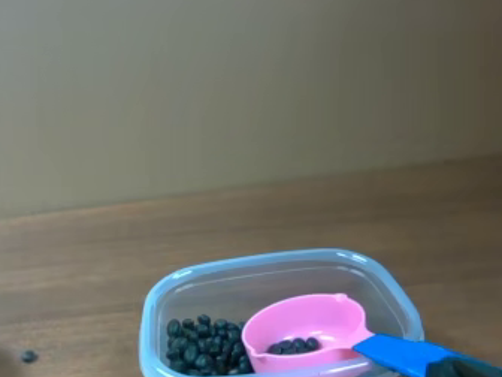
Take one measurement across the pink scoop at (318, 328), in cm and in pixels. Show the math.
Real span: about 7.7 cm
Opposite edges: (244, 341), (365, 321)
Apparent span = sqrt((365 - 244)^2 + (341 - 321)^2) = 123 px
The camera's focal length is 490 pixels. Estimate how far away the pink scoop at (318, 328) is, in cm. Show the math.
Distance = focal length * real span / apparent span = 490 * 7.7 / 123 = 30.7 cm
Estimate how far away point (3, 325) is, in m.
0.43
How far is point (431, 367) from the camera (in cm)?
9.6
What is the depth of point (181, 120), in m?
0.60
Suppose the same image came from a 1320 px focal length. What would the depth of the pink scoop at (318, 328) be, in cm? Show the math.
Distance = focal length * real span / apparent span = 1320 * 7.7 / 123 = 82.6 cm
